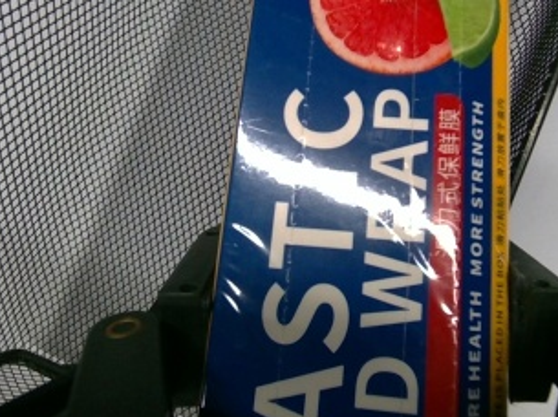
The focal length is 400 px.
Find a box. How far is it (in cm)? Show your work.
Location: (355, 275)
Endpoints: (224, 219), (507, 219)
Span in the image = 507 − 224 = 283 px
Real span ≈ 4.8 cm
Distance = focal length × real span ÷ span in the image = 400 × 4.8 ÷ 283 = 6.8 cm
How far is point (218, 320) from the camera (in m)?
0.066
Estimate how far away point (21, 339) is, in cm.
20.5
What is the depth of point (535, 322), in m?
0.071
